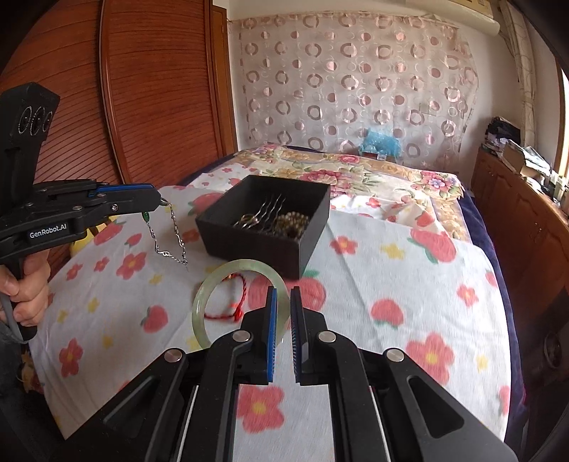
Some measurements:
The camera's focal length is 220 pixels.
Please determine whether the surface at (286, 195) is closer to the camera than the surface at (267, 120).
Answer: Yes
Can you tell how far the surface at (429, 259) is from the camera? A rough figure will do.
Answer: 237 mm
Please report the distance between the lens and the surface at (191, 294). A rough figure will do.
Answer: 223 mm
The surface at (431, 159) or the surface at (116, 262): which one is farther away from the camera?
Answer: The surface at (431, 159)
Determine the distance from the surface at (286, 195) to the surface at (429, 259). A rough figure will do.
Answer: 219 mm
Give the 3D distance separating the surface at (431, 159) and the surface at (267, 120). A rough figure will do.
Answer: 1651 mm
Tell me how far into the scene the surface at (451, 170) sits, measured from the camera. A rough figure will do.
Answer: 1508 mm
